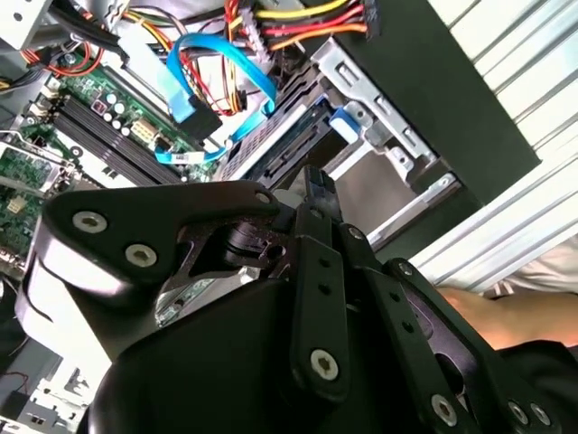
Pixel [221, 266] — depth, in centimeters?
11.1 centimeters

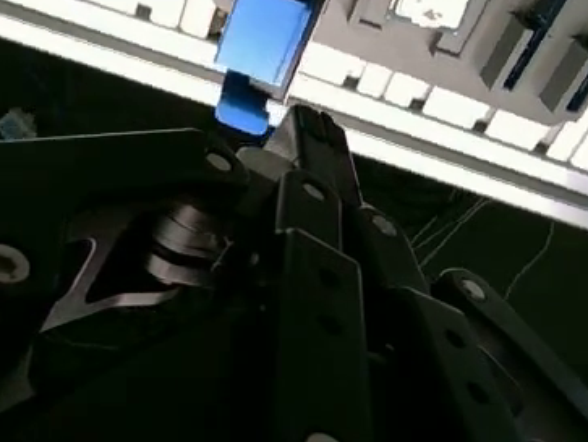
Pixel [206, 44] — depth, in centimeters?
34.4 centimeters

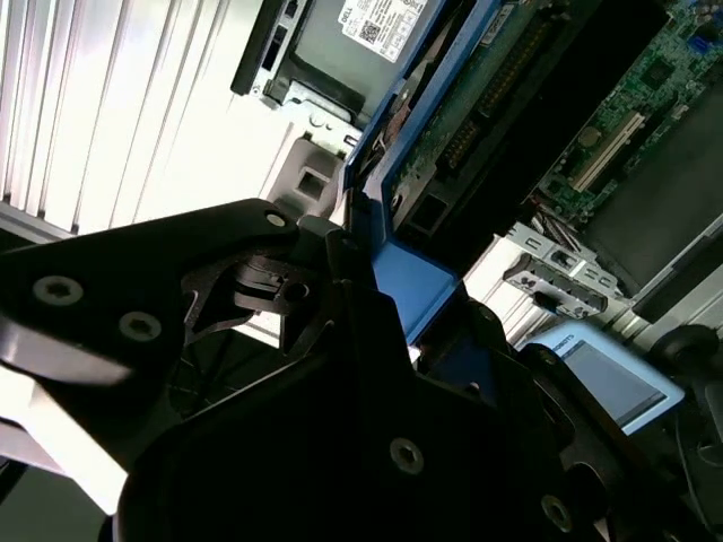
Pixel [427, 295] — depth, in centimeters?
12.8 centimeters

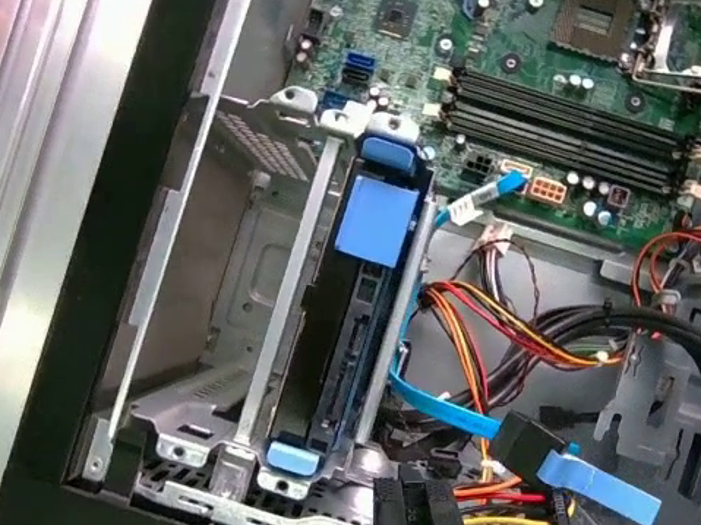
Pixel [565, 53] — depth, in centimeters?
33.3 centimeters

